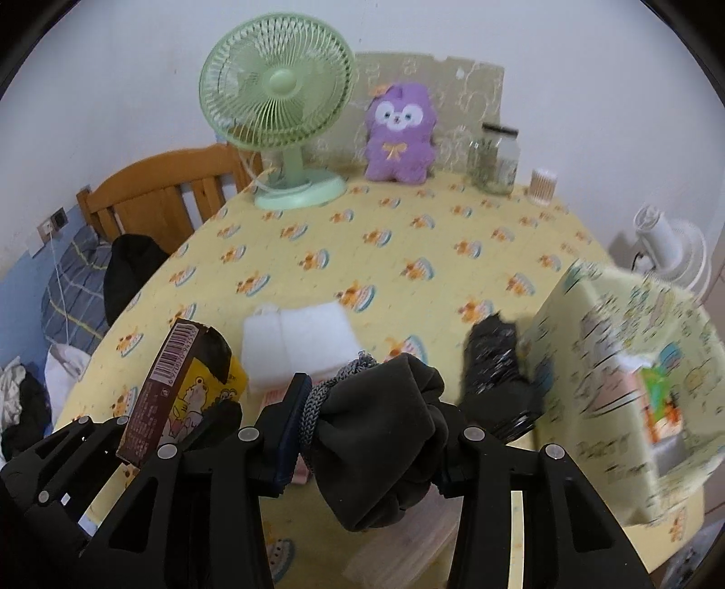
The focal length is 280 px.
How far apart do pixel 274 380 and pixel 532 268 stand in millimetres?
313

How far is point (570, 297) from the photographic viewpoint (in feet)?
0.45

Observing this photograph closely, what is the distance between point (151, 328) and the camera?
0.25 m

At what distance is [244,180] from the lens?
60.7cm

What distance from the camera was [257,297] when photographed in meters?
0.28

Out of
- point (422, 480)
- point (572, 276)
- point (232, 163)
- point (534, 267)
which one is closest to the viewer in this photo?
point (422, 480)

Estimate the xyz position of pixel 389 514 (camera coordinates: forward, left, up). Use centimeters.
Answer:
(7.6, -1.0, -6.9)

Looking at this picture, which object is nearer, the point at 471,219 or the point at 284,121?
the point at 284,121

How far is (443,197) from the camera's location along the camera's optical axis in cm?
44.8

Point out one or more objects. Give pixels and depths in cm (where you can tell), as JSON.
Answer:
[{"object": "yellow printed bag", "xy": [625, 363]}, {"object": "small cup", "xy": [543, 186], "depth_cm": 42.7}, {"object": "purple plush toy", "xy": [399, 136], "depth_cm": 43.8}, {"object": "pink cloth", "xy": [272, 401]}, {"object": "dark grey bundled cloth", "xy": [385, 435], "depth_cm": 7.2}, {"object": "yellow tablecloth", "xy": [408, 245], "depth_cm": 33.5}]

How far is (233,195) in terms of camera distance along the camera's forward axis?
0.67m

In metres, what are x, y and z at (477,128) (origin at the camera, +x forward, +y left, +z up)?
(0.475, -0.255, 0.396)

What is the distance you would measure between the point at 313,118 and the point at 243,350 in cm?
32.6

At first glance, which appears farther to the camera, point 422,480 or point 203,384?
point 203,384

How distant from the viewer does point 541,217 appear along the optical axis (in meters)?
0.41

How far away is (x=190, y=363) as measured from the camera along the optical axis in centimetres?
10.1

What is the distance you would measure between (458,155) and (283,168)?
14.89 inches

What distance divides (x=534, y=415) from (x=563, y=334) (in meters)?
0.05
